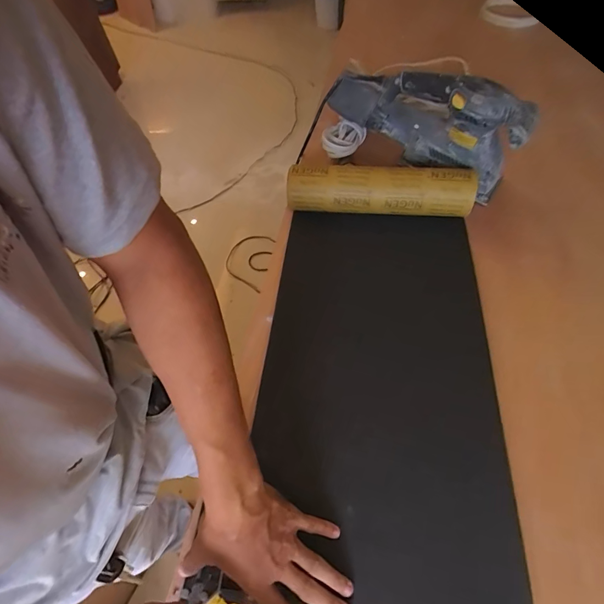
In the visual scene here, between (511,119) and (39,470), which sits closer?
(39,470)

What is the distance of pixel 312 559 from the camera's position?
0.361 meters

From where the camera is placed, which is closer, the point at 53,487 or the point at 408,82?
the point at 53,487

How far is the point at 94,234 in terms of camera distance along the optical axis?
8.70 inches

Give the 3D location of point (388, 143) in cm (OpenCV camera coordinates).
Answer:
(16.4, -30.2, 69.2)

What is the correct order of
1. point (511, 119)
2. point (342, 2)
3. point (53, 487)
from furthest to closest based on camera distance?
1. point (342, 2)
2. point (511, 119)
3. point (53, 487)

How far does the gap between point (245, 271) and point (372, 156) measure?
927 mm

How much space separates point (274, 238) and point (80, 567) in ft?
4.353

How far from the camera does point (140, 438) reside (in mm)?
426

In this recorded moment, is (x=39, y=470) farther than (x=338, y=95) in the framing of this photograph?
No

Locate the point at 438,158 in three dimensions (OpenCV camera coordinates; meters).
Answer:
(0.234, -0.245, 0.622)

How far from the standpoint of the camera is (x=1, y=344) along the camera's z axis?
19.0cm

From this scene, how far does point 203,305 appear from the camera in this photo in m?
0.291

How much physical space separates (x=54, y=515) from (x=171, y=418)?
195 millimetres

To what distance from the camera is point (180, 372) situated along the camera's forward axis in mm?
288

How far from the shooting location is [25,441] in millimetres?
232

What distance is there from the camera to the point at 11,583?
34.6 cm

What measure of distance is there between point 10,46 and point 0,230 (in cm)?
8.0

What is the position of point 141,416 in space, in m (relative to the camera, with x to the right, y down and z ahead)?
(-0.187, 0.133, 0.424)

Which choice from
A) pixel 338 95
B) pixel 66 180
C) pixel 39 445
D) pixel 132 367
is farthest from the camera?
pixel 338 95

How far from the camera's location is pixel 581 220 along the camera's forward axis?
21.64 inches

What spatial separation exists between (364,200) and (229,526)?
0.498 m

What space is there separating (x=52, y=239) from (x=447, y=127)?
0.591 m
